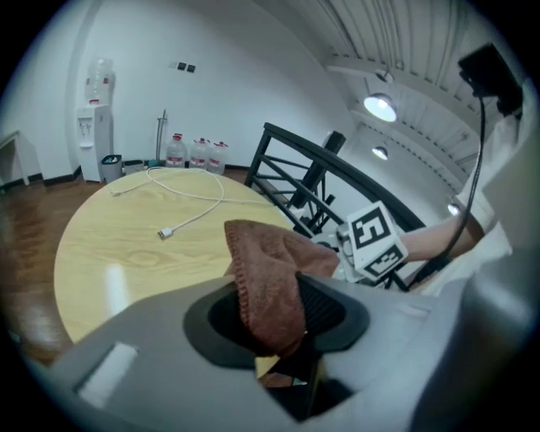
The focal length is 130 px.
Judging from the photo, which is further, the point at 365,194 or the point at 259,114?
the point at 259,114

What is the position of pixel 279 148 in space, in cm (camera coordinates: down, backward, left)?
(-106.7, -202.7, -19.1)

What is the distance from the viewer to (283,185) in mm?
2438

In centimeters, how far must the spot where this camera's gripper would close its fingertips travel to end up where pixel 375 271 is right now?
13.9

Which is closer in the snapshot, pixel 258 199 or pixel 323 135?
pixel 258 199

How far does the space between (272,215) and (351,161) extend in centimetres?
377.0

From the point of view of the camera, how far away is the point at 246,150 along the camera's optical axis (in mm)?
1818

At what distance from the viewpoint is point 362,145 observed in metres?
2.760

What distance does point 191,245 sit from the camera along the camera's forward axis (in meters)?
0.211

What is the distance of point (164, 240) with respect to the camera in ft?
0.633

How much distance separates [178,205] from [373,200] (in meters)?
0.643

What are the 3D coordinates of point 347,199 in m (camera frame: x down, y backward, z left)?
(-0.284, -2.756, -1.893)

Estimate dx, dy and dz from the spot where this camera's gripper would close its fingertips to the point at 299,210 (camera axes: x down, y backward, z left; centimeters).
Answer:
(-6.4, -142.6, -37.0)

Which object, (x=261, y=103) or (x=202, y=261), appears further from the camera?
(x=261, y=103)

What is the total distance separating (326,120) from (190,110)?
2.391 metres

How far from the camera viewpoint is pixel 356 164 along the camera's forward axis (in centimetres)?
295.5

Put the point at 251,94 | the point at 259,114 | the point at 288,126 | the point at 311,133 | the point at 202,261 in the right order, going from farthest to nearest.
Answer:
the point at 311,133 → the point at 288,126 → the point at 259,114 → the point at 251,94 → the point at 202,261

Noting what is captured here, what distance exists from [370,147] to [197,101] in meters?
3.884

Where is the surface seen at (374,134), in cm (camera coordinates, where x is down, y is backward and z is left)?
(-204.6, -247.4, -281.0)

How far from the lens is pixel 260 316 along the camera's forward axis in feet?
0.252

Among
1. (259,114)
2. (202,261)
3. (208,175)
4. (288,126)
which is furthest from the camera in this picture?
(288,126)

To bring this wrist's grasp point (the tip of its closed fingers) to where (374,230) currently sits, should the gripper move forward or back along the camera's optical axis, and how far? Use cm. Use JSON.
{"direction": "forward", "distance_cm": 3.4}

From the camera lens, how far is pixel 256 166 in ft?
2.820

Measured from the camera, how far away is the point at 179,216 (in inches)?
9.68

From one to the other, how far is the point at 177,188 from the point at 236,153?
1.682 meters

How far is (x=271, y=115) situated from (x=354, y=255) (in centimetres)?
205.5

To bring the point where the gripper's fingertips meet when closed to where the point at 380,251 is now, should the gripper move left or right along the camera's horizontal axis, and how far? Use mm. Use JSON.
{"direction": "right", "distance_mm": 131}
